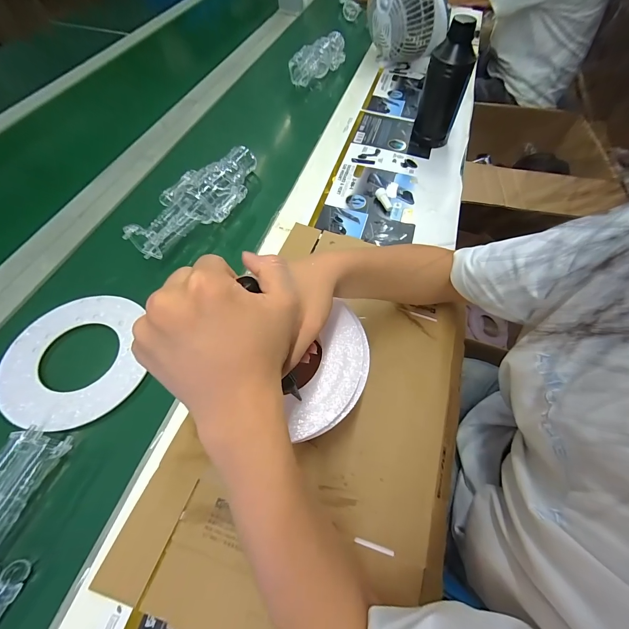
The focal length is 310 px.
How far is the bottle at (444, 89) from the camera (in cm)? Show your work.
Endpoints: (469, 15), (420, 147)
True size ≈ 29.9 cm
Size in the image = √((469 - 420)² + (147 - 15)²) = 141 px
Distance = focal length · true size / size in the image = 310 · 29.9 / 141 = 65.7 cm
